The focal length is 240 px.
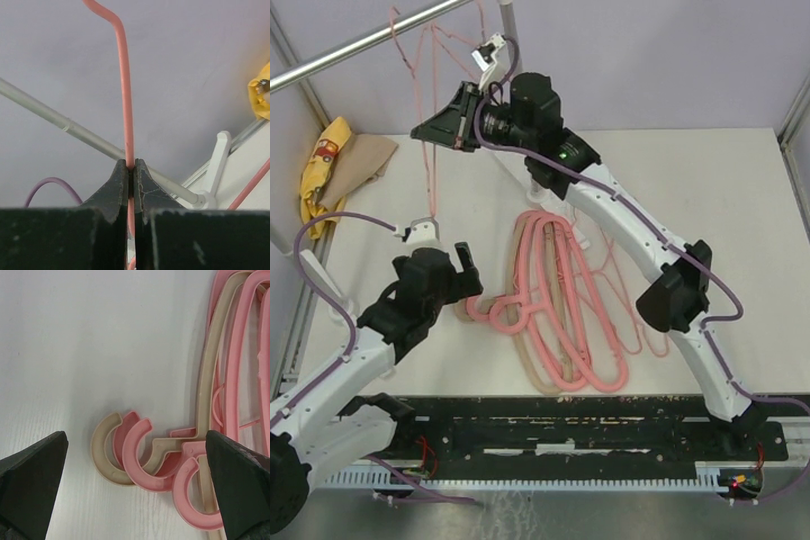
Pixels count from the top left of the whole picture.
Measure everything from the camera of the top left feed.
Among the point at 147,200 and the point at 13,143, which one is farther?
the point at 13,143

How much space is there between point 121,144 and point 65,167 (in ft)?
0.532

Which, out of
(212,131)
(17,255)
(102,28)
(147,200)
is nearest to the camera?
(17,255)

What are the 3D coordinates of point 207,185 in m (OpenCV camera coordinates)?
(0.170, 0.119, 0.572)

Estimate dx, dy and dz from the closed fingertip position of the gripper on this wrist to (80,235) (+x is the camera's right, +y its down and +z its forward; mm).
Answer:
(-5, -4, -117)

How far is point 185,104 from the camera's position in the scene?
589mm

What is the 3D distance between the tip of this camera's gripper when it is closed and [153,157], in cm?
52.1

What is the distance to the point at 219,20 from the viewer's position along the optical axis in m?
0.488

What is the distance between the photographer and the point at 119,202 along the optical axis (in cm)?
8.2

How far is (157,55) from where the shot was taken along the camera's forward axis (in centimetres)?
50.7

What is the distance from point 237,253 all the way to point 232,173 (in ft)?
1.872

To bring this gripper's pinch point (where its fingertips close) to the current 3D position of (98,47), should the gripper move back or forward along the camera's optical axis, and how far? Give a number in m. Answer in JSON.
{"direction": "forward", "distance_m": 0.331}

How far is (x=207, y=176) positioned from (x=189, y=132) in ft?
0.399

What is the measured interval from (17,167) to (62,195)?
14.8cm

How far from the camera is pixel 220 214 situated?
34mm

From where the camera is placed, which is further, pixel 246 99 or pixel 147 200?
pixel 246 99

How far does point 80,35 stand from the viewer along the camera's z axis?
46.3cm

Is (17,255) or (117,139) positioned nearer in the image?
(17,255)

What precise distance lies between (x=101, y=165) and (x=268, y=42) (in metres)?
0.493

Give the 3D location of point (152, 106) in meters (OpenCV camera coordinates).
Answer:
(0.042, -0.068, 0.575)

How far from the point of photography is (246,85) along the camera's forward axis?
58.2cm

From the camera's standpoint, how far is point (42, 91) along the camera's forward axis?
1.678 ft

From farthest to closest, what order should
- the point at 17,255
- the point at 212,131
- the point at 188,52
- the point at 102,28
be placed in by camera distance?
the point at 212,131
the point at 188,52
the point at 102,28
the point at 17,255

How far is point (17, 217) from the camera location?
0.110 feet

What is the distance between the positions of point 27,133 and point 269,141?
0.544 meters

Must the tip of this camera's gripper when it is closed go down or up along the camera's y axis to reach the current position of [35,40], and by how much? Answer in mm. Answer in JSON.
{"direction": "up", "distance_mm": 195}

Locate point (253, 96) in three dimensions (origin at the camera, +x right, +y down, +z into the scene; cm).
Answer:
(28.1, -9.3, 57.5)
